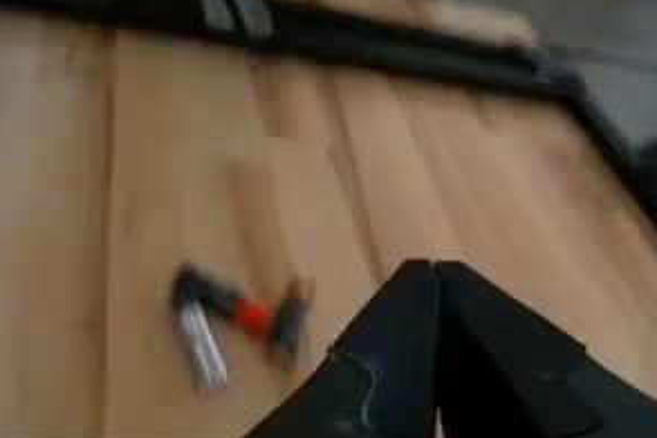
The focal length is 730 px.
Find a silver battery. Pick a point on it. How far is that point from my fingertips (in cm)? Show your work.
Where the fingertips would meet: at (429, 293), depth ~ 10.9 cm
Silver battery: at (209, 367), depth ~ 30.4 cm
Forward = object depth - fingertip depth = 30.4 - 10.9 = 19.5 cm
Right of the fingertips ~ -7.3 cm
Down from the fingertips ~ 6.4 cm
Straight-line distance = sqrt(forward**2 + right**2 + down**2) = sqrt(19.5**2 + (-7.3)**2 + 6.4**2) = 21.8 cm
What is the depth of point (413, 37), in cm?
62.4
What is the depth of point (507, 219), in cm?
48.5
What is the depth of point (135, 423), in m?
0.28
